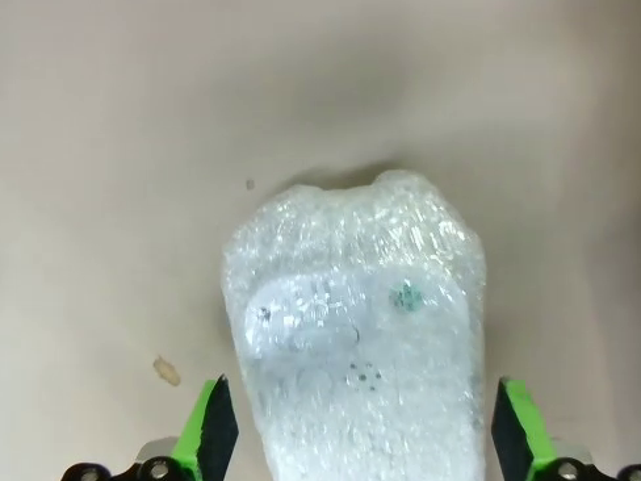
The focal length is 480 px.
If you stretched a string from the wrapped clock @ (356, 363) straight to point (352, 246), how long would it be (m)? 0.035 m
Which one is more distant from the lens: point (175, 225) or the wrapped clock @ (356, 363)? Point (175, 225)
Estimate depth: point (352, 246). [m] 0.135 m
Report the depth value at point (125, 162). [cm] 19.0 cm
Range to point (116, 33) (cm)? 17.7 cm
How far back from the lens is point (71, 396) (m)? 0.225 m
